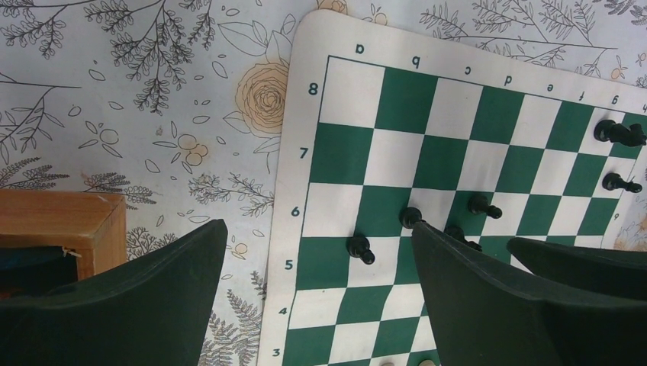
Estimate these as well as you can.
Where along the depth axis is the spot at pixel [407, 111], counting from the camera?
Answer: approximately 21 centimeters
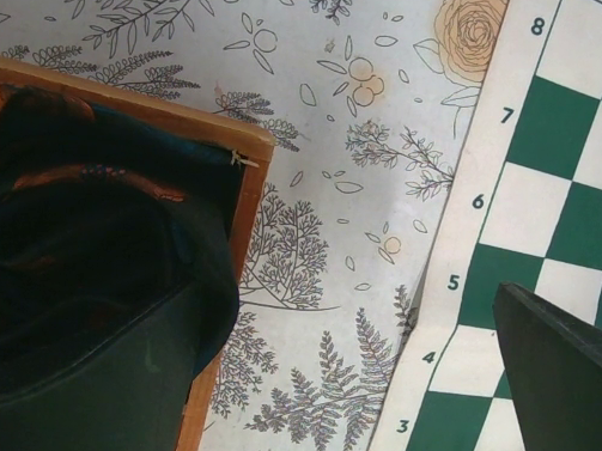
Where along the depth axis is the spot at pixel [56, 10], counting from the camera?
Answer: approximately 17 centimeters
